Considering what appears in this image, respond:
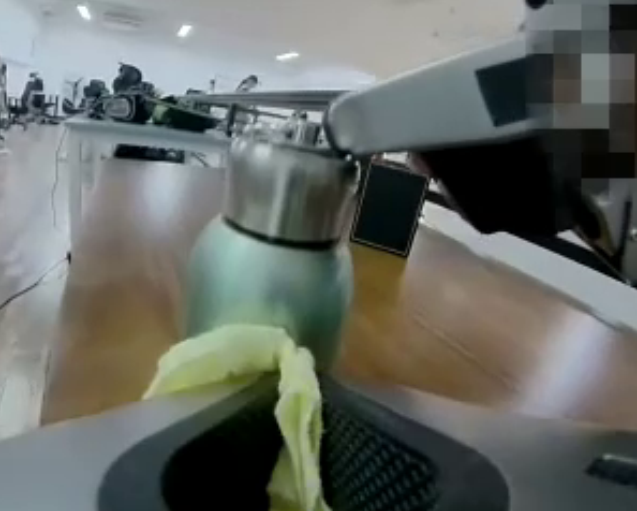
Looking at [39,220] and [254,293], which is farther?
[39,220]

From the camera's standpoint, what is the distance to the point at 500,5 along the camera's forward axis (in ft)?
12.734

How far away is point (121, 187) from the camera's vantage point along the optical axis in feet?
1.549

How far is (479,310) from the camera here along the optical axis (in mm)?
364

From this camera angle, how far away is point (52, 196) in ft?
7.625

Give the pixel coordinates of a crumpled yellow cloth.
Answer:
(292,469)

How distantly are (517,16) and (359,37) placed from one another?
2.784 meters

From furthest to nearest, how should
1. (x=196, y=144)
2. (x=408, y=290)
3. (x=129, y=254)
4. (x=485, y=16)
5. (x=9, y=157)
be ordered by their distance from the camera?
(x=485, y=16) → (x=9, y=157) → (x=196, y=144) → (x=408, y=290) → (x=129, y=254)

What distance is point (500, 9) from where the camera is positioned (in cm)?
398.4

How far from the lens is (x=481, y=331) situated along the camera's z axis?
322 millimetres

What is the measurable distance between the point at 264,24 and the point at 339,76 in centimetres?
170.9

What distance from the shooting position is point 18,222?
69.40 inches

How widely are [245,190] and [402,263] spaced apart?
1.180 feet

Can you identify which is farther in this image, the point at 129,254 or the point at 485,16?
the point at 485,16

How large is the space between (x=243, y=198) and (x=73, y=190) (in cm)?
158.1

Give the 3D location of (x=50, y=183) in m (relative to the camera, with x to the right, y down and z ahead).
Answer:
(-2.655, -0.644, 2.578)

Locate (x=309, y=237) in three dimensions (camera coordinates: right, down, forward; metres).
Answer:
(-0.004, -0.007, 0.133)

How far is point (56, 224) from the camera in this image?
6.226ft
